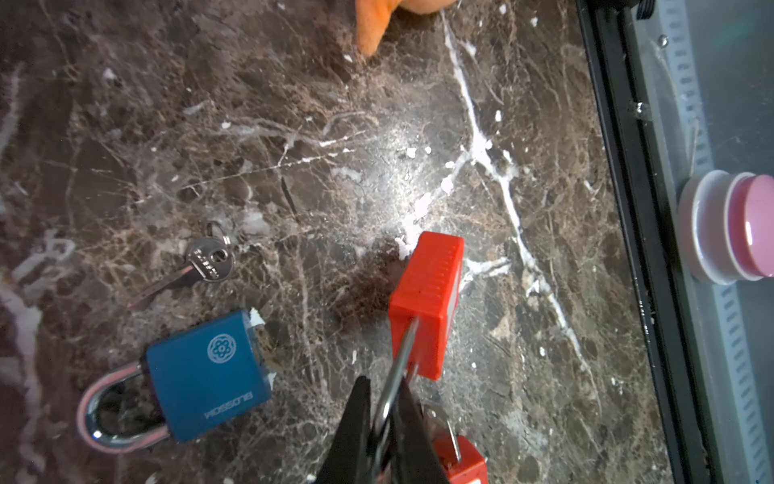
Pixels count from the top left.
Input: So in this shot, is the blue padlock at (204, 373) right or left of the red padlock at (427, 301)?
Output: left
Input: left or right: which way does the red padlock at (427, 301) go to reach the loose key at (200, 261)?
Output: left
Input: As the frame is displayed, does the blue padlock at (204, 373) sit down or up from the loose key at (200, 261)?
Output: down
